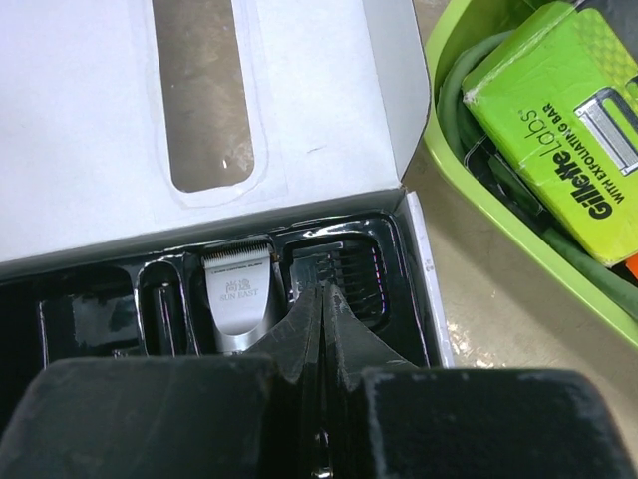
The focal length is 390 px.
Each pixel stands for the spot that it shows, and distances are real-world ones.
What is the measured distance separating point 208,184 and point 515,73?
0.636 ft

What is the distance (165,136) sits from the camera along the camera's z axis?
0.21m

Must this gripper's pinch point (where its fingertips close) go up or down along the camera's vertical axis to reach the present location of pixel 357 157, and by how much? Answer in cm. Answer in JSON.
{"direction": "up", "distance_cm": 6.2}

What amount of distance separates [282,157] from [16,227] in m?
0.15

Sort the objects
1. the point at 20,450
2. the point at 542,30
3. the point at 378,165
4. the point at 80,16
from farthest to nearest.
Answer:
the point at 80,16
the point at 378,165
the point at 542,30
the point at 20,450

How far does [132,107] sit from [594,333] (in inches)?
11.68

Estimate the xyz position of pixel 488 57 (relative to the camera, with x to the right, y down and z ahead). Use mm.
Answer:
(70, -81, 168)

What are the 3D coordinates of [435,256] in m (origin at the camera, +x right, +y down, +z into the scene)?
(0.068, 0.007, 0.247)

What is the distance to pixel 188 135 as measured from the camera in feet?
0.89

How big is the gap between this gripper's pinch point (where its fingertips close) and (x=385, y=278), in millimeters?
56

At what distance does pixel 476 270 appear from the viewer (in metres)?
0.24

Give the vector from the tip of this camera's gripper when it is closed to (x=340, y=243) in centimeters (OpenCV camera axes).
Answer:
(0.8, -1.9, 5.5)

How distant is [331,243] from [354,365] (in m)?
0.13

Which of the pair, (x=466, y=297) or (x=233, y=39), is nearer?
(x=466, y=297)

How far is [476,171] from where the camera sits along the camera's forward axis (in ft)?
0.59

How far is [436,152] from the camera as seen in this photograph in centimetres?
17.1

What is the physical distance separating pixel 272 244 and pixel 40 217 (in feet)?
0.42

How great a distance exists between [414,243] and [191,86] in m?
0.20

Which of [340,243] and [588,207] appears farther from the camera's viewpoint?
[340,243]

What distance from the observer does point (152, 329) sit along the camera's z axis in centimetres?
21.0

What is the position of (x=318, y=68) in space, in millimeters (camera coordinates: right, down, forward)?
(-4, -92, 202)

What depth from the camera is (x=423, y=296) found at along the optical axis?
7.37 inches

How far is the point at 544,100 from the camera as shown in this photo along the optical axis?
0.15 metres

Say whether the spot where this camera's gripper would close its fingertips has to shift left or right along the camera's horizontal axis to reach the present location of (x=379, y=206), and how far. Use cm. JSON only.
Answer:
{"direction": "right", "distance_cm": 2.8}

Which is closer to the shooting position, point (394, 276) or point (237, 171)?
point (394, 276)

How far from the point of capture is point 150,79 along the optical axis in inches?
8.33

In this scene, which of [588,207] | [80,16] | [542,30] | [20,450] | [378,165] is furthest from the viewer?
[80,16]
